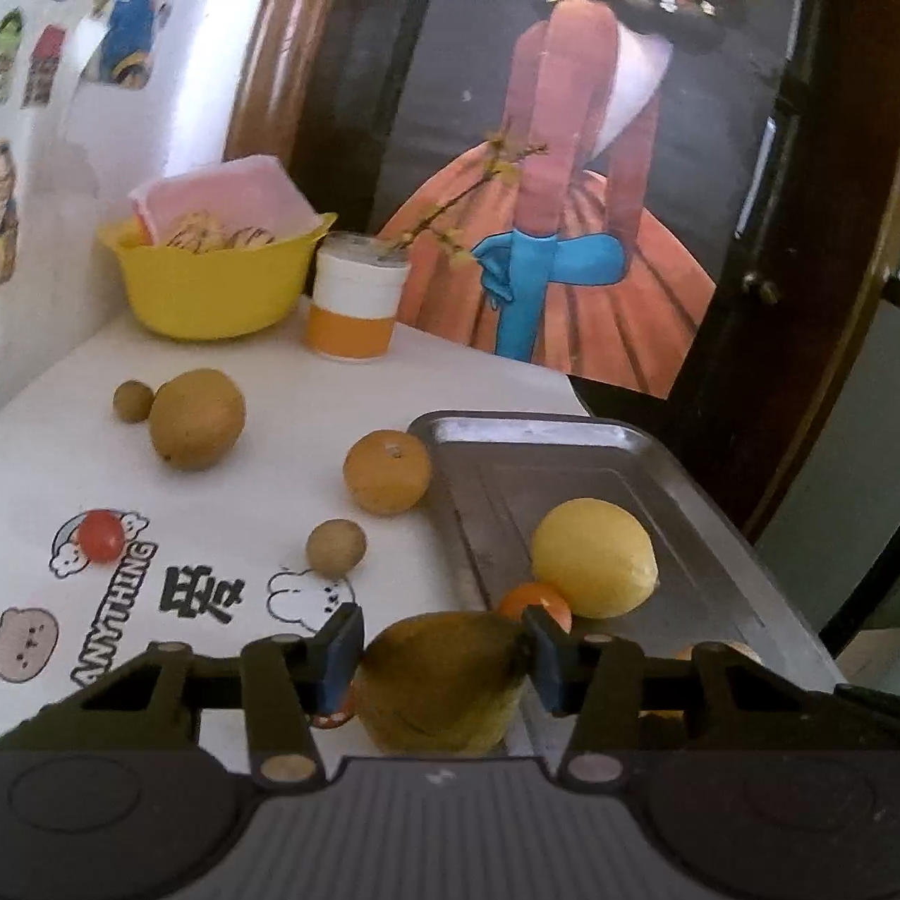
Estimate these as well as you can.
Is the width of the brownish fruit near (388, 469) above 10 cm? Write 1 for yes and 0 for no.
0
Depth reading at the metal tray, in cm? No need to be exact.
Approximately 35 cm.
